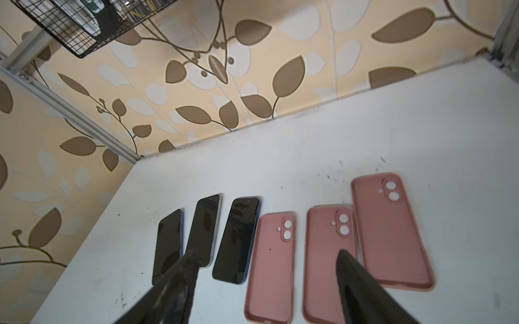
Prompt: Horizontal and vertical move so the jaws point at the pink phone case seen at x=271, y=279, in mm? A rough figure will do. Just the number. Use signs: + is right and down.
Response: (+10, +205)

